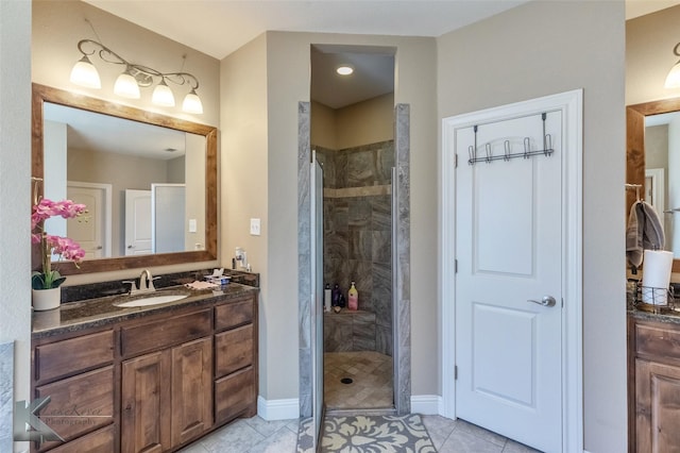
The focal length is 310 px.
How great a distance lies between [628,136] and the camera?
202cm

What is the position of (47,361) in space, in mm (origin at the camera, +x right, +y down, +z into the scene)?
(-1322, 607, 1401)

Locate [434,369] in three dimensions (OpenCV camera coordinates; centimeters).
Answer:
(69, 105, 229)

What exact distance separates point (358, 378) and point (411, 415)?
680 mm

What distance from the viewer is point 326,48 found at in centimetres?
231

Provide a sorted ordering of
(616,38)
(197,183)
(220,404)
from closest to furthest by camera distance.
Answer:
(616,38) → (220,404) → (197,183)

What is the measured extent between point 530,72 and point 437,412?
239 cm

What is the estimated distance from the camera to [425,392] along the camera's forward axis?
2.29 metres

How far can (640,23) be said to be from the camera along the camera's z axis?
201 cm

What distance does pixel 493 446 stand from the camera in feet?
6.42

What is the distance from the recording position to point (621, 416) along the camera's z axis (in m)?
1.69

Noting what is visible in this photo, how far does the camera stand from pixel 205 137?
8.35 feet

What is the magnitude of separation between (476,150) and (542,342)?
4.24 feet

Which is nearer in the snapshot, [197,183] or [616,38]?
[616,38]

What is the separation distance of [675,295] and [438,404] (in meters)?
1.64

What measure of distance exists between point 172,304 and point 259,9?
6.34 feet

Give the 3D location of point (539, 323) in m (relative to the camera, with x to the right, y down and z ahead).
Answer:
(1.23, 0.60, 1.91)

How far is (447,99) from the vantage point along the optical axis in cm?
225

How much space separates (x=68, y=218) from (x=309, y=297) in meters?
1.55

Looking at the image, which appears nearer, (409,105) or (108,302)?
(108,302)

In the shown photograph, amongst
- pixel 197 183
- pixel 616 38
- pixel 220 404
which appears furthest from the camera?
pixel 197 183

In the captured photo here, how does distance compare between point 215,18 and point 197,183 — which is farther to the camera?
point 197,183

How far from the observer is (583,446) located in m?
1.78
